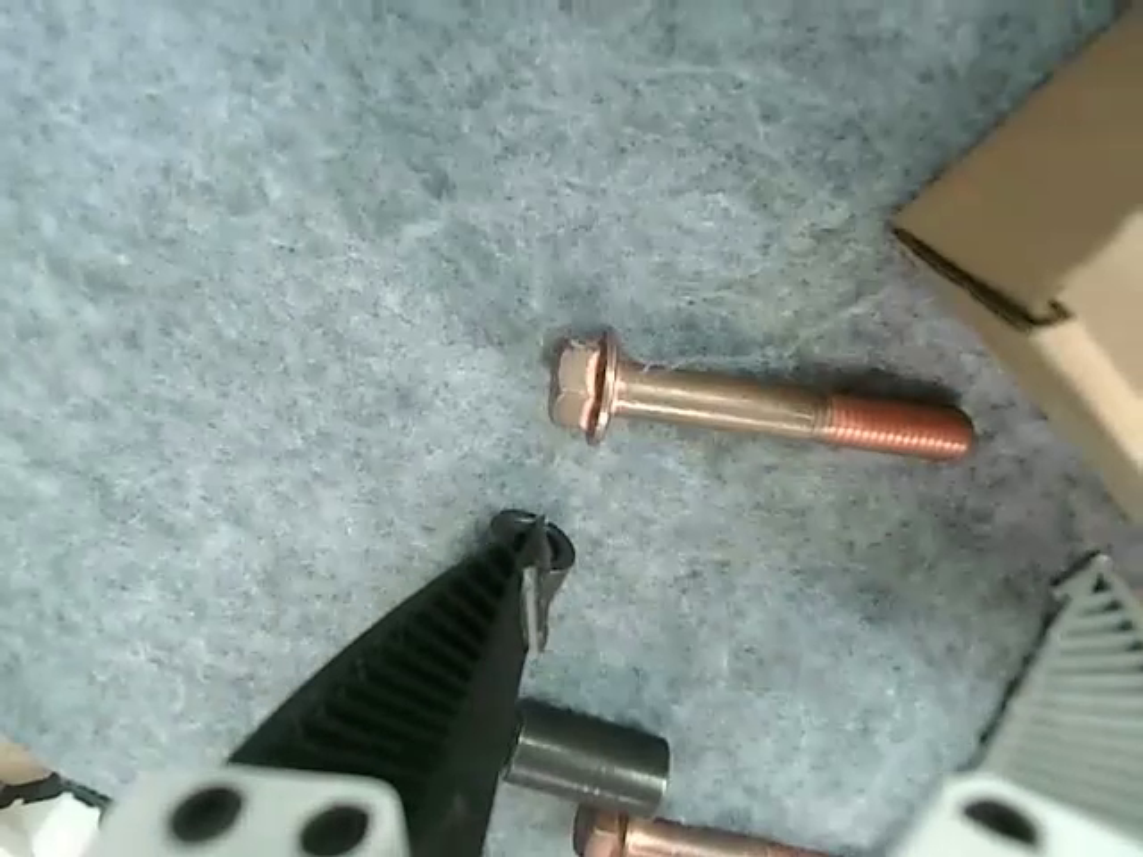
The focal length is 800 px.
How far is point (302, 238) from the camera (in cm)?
14.0
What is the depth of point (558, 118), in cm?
13.0
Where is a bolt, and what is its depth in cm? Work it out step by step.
Location: (759, 397)
Endpoints: (551, 385), (938, 403)
Size in the image = √((938 - 551)² + (403 - 385)²) = 387 px
Physical size ≈ 7.1 cm
Depth = focal length · physical size / size in the image = 800 · 7.1 / 387 = 14.7 cm
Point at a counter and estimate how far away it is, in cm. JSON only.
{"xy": [266, 216], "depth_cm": 13.8}
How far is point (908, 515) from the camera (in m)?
0.158
